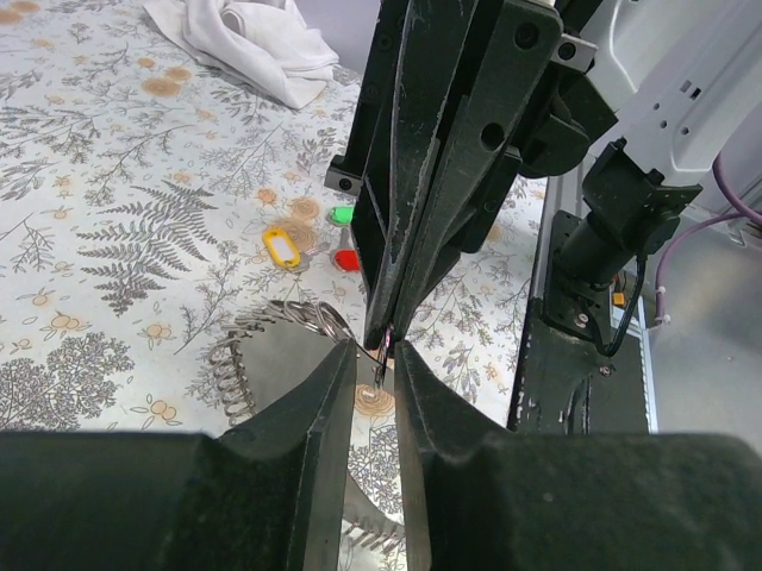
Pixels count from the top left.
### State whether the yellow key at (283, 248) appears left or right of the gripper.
Relative to the gripper, the yellow key at (283, 248) is on the left.

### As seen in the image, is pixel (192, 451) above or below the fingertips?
Pixel (192, 451) appears below the fingertips in the image.

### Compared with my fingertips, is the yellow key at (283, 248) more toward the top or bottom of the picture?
The yellow key at (283, 248) is closer to the top edge than the fingertips.

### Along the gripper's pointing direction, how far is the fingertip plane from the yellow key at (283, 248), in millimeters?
Measured along the approach axis, the fingertips are short of the yellow key at (283, 248) by 212 mm.

